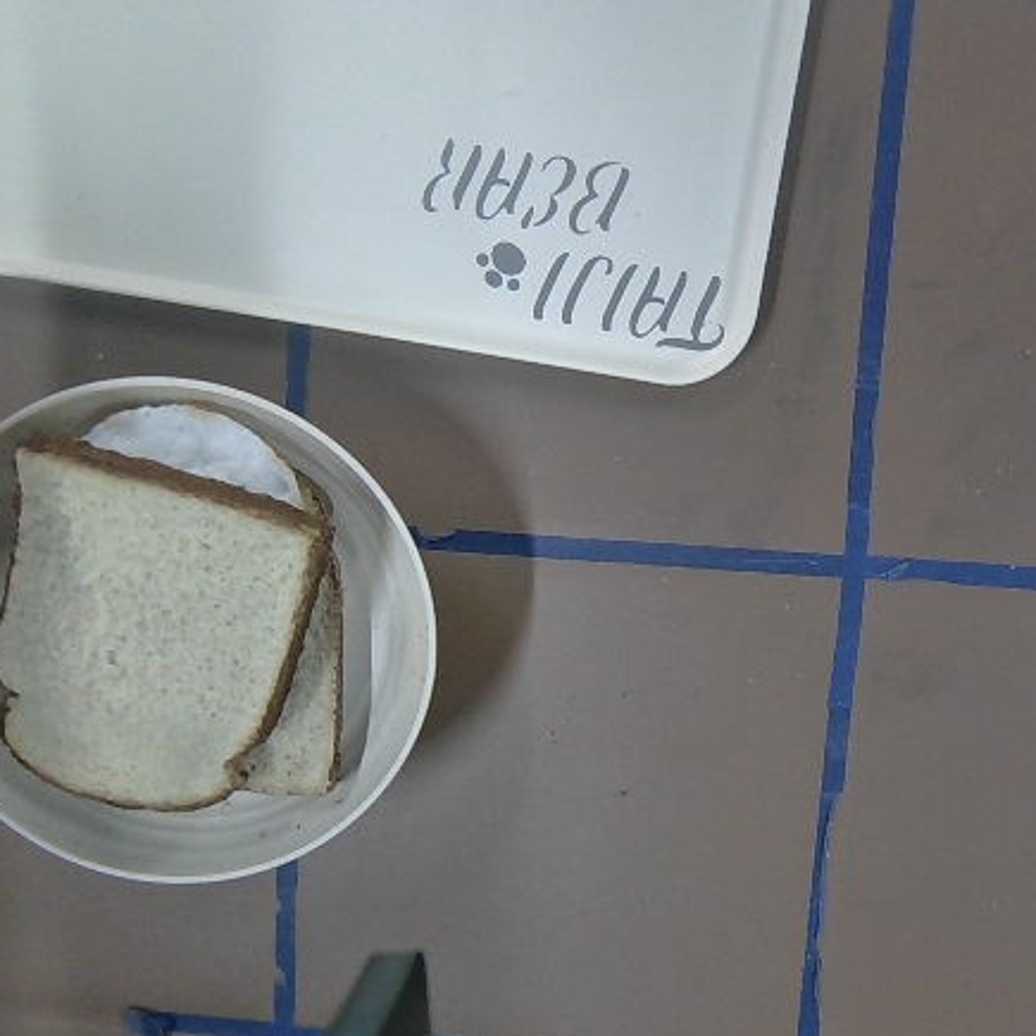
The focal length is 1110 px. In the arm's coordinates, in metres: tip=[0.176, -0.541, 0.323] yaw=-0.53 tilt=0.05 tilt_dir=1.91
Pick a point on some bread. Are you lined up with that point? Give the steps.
Bread: at (160, 594)
Going straight down, the gripper lands at: (736, 645)
Offset right in the image ≈ -0.216 m
Offset up in the image ≈ 0.034 m
Image right, in the arm's axes = (cos(yaw), sin(yaw)) = (cos(-0.53), sin(-0.53)) = (0.863, -0.506)
Image up, in the arm's axes = (-sin(yaw), cos(yaw)) = (0.506, 0.863)
Move = offset right · image right + offset up · image up = -0.216 · (0.863, -0.506) + 0.034 · (0.506, 0.863) = (-0.169, 0.139) m
Target = tip + move = (0.176, -0.541) + (-0.169, 0.139) = (0.007, -0.402) m
Length of the move = √((-0.169)² + 0.139²) = 0.219 m
Lined up (within 0.02 m)? 0.219 ≥ 0.02, so no
